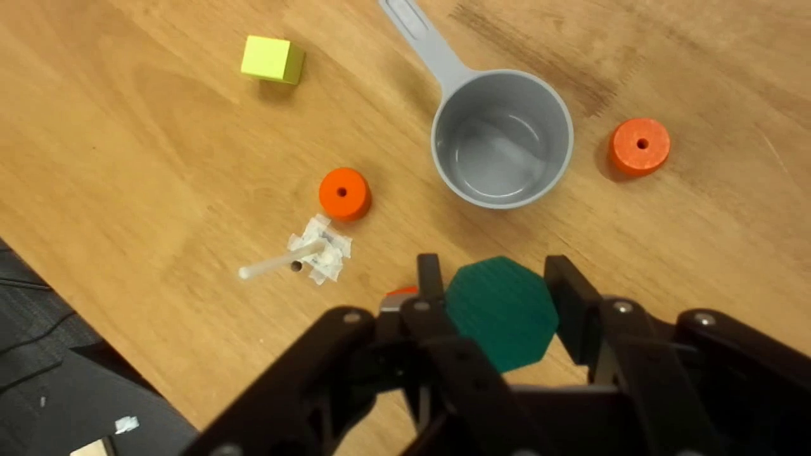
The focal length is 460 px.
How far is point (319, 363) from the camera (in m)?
0.100
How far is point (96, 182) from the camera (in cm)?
39.0
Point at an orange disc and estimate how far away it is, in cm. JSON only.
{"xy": [640, 138], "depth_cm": 30.8}
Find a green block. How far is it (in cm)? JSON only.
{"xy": [502, 314], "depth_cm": 15.2}
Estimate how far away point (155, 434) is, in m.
0.636
